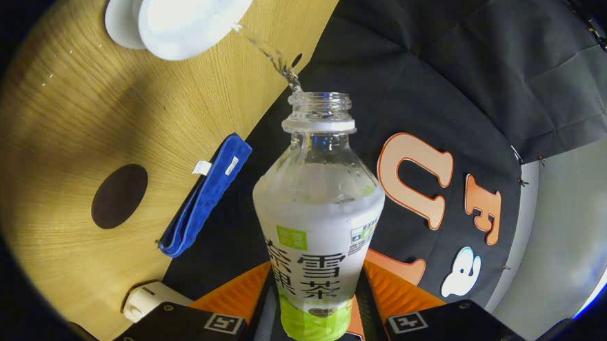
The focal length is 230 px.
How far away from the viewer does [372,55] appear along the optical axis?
64.4 cm

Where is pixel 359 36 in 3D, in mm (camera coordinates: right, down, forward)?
(185, -520, 610)

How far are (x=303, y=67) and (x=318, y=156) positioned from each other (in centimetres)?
66.5

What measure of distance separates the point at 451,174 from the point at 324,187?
79.0cm

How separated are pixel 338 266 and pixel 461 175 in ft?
2.727

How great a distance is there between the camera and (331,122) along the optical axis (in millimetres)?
80

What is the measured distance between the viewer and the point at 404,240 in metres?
0.573

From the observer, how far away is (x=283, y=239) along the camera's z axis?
0.079 m

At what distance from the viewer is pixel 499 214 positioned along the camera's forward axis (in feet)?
2.308

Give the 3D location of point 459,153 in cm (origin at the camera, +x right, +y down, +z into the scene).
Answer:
(61.2, -7.2, 70.9)

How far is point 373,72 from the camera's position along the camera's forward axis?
0.655m

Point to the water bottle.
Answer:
(318, 213)

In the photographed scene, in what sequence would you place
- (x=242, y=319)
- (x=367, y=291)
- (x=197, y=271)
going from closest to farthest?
(x=242, y=319) < (x=367, y=291) < (x=197, y=271)

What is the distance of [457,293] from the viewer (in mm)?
567

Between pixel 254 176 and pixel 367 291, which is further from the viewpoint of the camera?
pixel 254 176

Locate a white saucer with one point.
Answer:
[118, 14]

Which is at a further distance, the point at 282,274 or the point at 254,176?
the point at 254,176

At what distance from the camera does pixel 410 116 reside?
2.212 ft

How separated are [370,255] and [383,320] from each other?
0.536 metres
